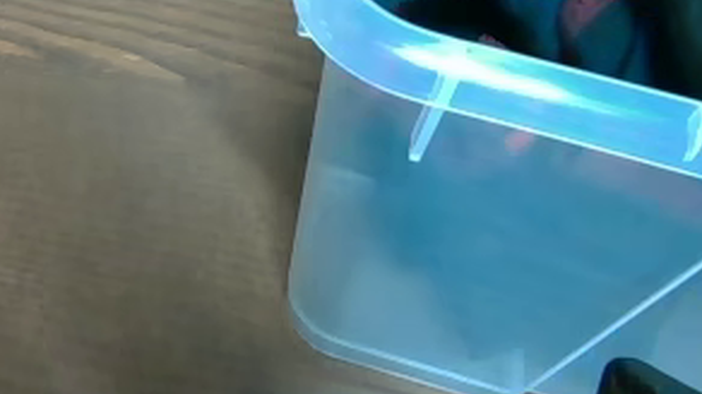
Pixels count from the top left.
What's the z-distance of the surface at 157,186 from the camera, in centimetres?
27.4 centimetres

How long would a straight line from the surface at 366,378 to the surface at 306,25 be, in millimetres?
135 millimetres

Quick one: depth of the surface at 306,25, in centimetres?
14.8 centimetres

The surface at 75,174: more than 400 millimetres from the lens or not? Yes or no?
no

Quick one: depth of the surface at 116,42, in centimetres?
31.5 centimetres

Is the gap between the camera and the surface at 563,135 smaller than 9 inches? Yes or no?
yes

